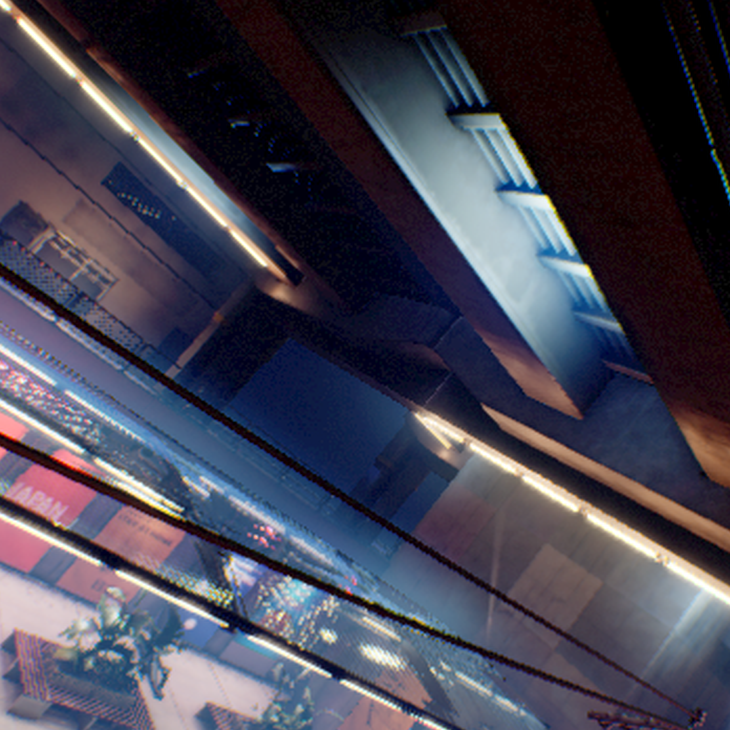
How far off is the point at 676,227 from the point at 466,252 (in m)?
5.53

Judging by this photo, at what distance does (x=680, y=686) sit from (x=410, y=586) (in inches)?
446

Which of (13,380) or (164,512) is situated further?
(13,380)

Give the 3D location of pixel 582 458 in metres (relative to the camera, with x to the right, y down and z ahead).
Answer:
(5.12, 2.21, 15.27)

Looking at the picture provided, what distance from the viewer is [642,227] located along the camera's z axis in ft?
25.9

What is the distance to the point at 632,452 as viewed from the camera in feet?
46.9

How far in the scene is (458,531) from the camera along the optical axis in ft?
95.3

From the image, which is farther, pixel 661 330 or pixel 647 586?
pixel 647 586

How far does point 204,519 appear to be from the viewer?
41.3 feet

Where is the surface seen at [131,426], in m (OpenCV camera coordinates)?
(-5.28, 1.46, 15.71)

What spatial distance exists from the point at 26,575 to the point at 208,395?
12.9 metres

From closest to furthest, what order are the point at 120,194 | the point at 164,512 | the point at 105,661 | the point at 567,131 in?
the point at 164,512
the point at 567,131
the point at 105,661
the point at 120,194

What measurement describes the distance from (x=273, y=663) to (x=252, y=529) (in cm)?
679

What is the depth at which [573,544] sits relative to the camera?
2517 centimetres

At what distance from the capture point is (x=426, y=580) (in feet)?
93.5

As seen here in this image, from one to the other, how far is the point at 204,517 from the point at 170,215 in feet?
110

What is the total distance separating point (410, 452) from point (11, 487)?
25.1 metres

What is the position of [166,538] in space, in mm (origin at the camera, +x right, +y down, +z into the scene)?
(-7033, 6271, 24349)

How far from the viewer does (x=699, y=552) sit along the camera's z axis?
44.2ft

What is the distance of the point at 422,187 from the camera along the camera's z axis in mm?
11844

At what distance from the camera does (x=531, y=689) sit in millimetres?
22723

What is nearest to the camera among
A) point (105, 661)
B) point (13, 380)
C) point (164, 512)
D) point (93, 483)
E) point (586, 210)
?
point (93, 483)

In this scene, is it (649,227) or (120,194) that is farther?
(120,194)
